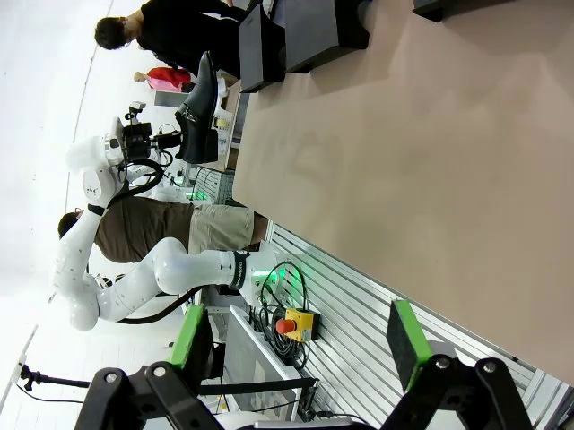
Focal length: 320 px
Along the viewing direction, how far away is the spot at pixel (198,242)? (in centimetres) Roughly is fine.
About 170 centimetres.
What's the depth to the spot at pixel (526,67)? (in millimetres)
About 251 millimetres.
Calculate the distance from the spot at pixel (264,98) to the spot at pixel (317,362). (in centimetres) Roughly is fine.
About 81 centimetres.
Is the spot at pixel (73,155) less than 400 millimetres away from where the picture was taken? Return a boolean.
False
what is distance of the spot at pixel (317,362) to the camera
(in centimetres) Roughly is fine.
About 80 centimetres.
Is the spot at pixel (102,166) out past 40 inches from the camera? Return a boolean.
False
